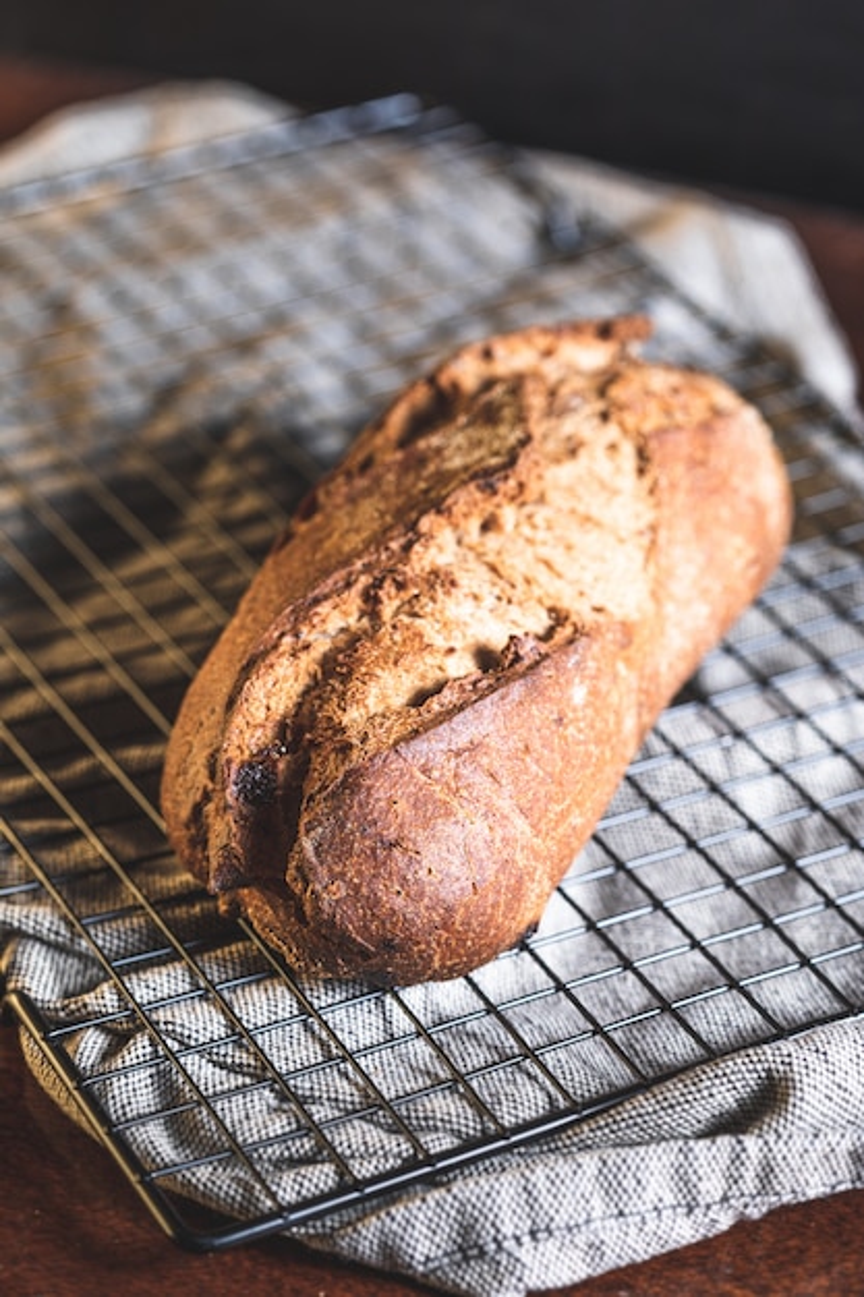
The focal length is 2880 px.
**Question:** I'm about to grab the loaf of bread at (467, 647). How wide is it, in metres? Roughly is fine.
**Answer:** around 0.11 metres

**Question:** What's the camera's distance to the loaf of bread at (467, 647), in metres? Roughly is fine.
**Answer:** around 0.77 metres

